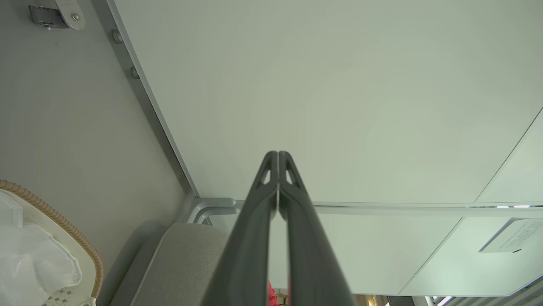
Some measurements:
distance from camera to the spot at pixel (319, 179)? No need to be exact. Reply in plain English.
The camera is 0.78 meters from the spot at pixel (319, 179).
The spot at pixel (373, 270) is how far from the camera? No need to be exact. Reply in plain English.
Looks like 1.19 meters.
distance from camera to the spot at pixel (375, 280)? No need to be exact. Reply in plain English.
Maybe 1.27 meters.
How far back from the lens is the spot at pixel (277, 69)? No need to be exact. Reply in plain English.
The camera is 0.54 meters from the spot at pixel (277, 69).
